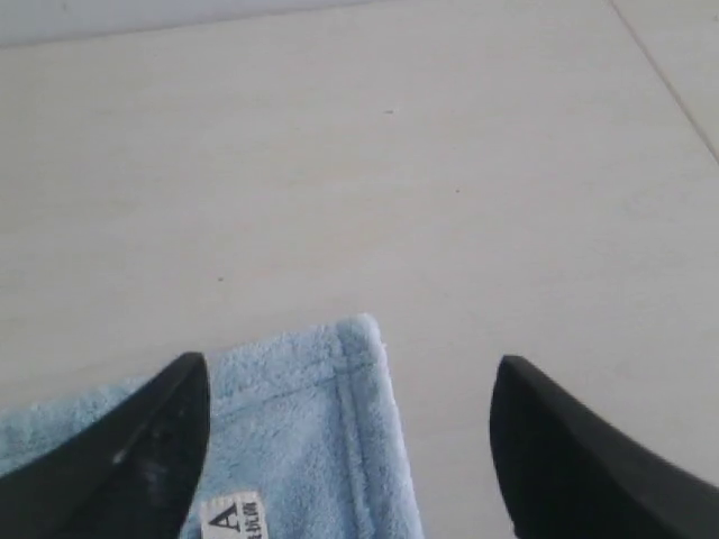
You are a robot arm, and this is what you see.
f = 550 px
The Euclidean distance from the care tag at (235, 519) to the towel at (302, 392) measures 4.8 cm.
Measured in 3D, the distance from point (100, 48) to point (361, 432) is 24.5 cm.
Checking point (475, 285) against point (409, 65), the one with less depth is point (475, 285).
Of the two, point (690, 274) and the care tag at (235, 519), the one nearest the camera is the care tag at (235, 519).
